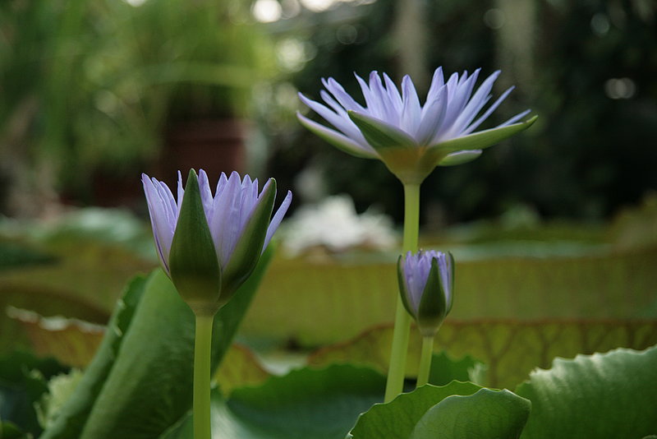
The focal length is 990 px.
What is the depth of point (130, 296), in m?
0.649
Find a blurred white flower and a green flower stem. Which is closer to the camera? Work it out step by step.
Blurred white flower: at (337, 228), depth ≈ 206.6 cm
Green flower stem: at (401, 311), depth ≈ 54.2 cm
Compare the depths: 54.2 < 206.6
Closer to the camera: green flower stem
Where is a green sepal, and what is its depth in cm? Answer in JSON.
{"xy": [195, 255], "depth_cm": 47.5}
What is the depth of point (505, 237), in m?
1.916
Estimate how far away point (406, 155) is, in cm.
53.6
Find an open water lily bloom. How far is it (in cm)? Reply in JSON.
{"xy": [412, 121], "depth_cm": 53.3}
